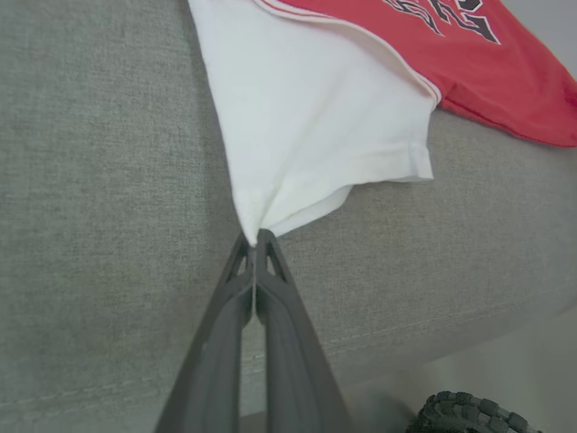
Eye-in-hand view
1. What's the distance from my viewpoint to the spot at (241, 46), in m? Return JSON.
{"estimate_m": 0.134}
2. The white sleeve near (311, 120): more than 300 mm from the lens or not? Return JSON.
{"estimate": false}
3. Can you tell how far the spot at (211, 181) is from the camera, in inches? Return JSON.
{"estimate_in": 4.6}
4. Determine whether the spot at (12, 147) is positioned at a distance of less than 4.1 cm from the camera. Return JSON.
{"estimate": false}
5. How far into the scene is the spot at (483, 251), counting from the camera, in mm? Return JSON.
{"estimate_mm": 204}
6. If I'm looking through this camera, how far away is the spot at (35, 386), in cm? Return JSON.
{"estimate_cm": 8.6}
